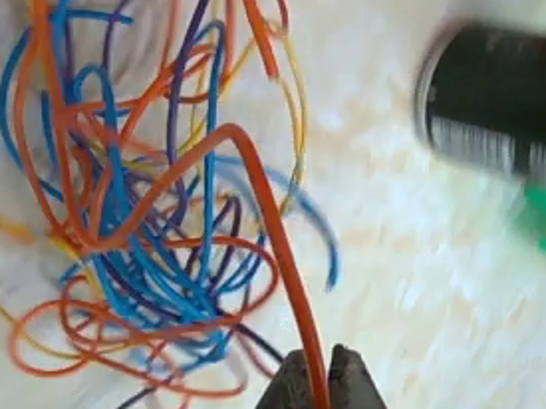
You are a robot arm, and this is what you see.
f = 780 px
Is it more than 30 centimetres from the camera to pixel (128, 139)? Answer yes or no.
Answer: no
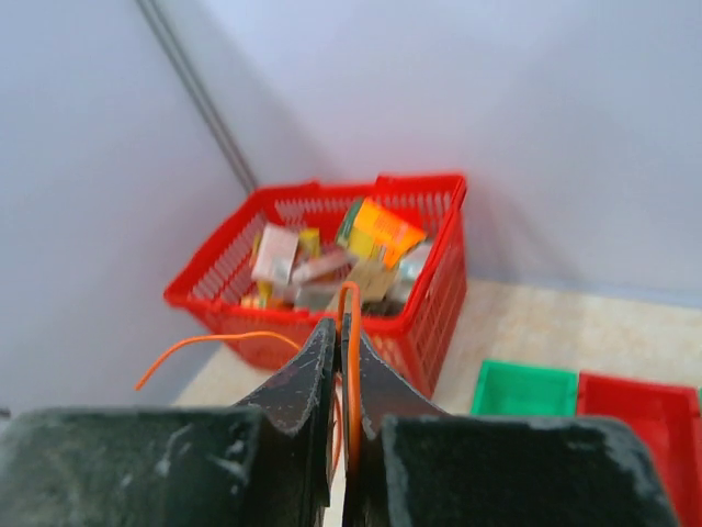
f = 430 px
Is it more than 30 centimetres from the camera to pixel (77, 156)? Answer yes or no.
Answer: yes
